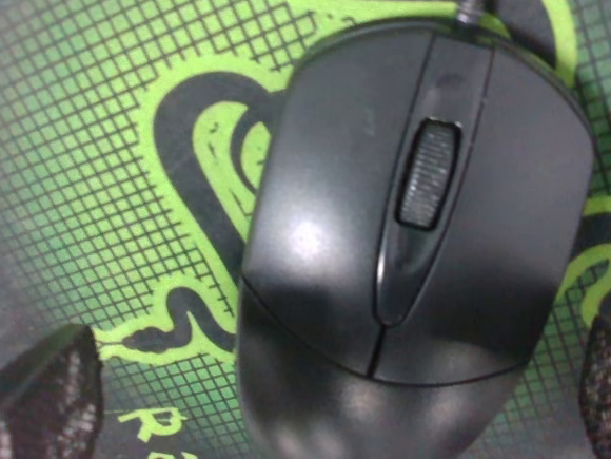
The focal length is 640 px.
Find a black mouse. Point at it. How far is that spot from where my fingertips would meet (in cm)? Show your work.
Where the fingertips would meet: pixel (329, 366), depth ≈ 12.0 cm
Black mouse: pixel (324, 216), depth ≈ 11.6 cm
Ahead = object depth - fingertip depth = 11.6 - 12.0 = -0.4 cm
Right of the fingertips ≈ -0.1 cm
Down from the fingertips ≈ -2.8 cm
Straight-line distance = √(ahead² + right² + down²) = √((-0.4)² + (-0.1)² + (-2.8)²) = 2.8 cm
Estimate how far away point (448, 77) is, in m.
0.11
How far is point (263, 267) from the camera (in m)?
0.12
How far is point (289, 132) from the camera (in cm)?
11.7
